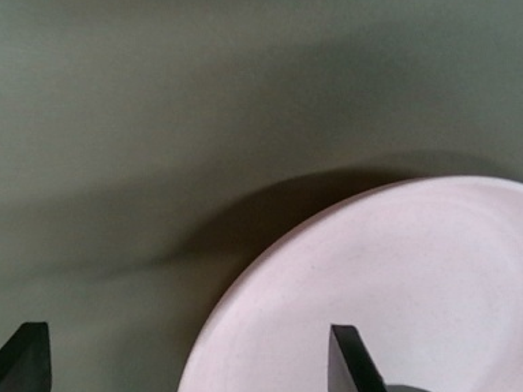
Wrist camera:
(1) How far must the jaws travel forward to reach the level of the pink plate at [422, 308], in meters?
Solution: Approx. 0.077 m.
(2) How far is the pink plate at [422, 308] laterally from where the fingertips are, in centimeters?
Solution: 10.3 cm to the right.
